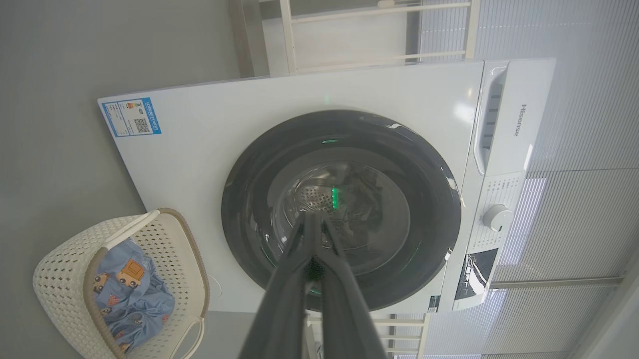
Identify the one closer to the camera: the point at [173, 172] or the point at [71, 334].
the point at [71, 334]
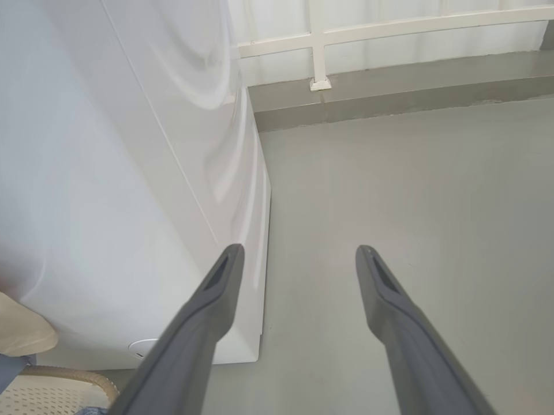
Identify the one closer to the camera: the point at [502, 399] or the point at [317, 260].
the point at [502, 399]
